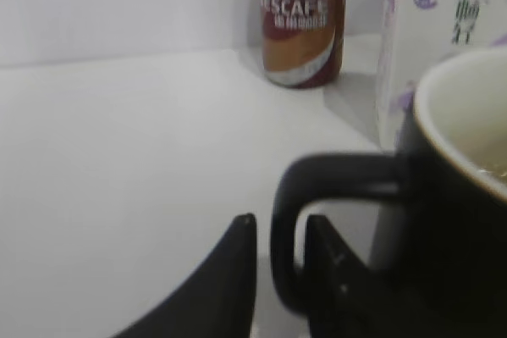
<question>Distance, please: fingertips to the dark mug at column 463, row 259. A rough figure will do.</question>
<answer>Estimated at 5 centimeters.</answer>
